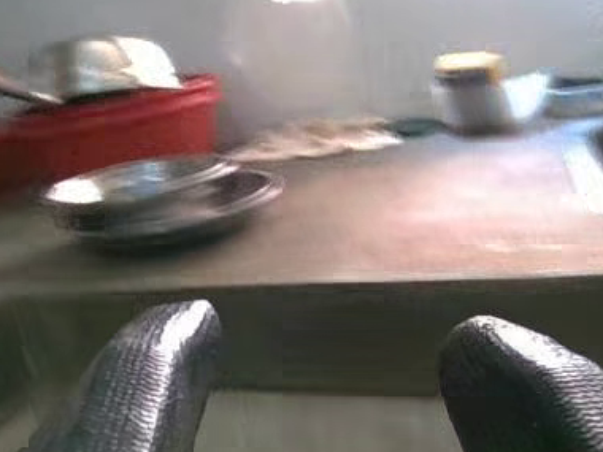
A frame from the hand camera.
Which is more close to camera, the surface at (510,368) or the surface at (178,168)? The surface at (510,368) is closer.
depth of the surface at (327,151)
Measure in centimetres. Maybe 80.3 cm.
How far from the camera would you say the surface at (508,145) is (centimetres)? 69.3 cm or so.
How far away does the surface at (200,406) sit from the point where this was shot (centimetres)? 8.7 cm.
